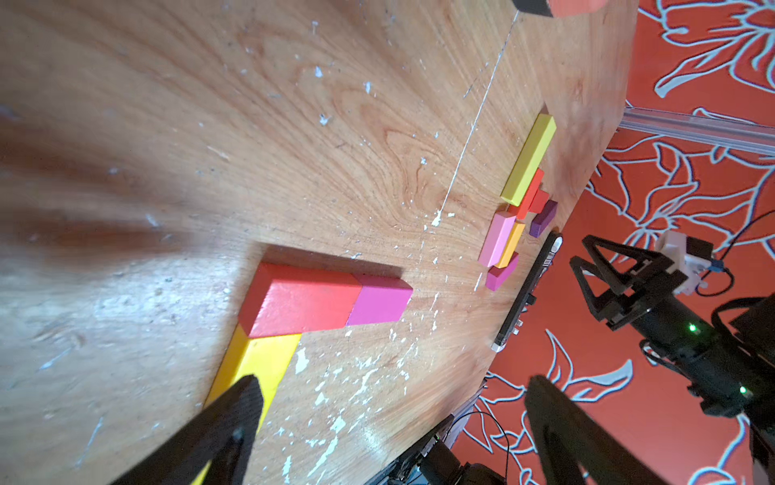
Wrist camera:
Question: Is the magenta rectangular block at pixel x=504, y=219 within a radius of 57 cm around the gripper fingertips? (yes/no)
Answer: yes

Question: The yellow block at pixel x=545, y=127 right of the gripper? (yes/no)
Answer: yes

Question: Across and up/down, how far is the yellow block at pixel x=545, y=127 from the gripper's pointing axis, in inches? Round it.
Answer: 6 to the right, 2 up

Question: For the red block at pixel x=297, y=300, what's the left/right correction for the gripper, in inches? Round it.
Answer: 2 to the left

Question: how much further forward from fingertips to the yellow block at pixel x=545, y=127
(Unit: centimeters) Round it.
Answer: 23

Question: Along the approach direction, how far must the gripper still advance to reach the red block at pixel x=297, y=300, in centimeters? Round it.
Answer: 4

